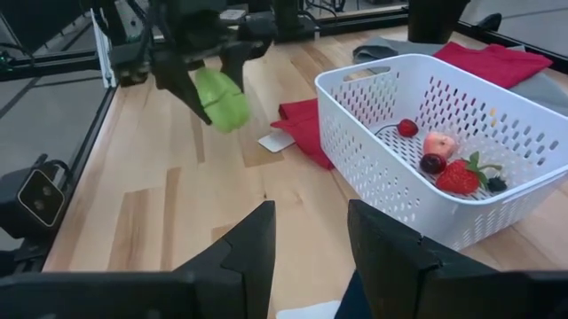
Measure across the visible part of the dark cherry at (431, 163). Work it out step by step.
Real span ≈ 2.4 cm
Endpoints: (420, 163), (445, 163)
Span in the image = 445 - 420 = 25 px
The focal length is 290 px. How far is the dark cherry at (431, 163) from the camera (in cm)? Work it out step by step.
Distance from the camera = focal length · real span / span in the image = 290 · 2.4 / 25 = 27.8 cm
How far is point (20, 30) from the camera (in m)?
3.028
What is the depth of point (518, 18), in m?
3.391
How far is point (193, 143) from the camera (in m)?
0.365
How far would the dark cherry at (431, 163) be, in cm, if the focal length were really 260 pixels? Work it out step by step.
Distance from the camera = focal length · real span / span in the image = 260 · 2.4 / 25 = 25.0 cm
